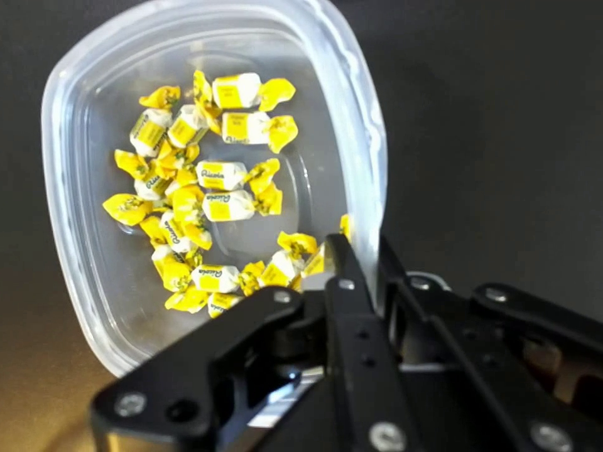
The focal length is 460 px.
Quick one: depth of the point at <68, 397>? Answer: Estimated at 40.0 centimetres.
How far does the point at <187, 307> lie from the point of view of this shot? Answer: 25.7 centimetres, roughly.
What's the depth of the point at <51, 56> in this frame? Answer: 31.8 centimetres, roughly.
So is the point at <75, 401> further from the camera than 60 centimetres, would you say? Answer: Nope
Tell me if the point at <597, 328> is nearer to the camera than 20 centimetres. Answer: Yep
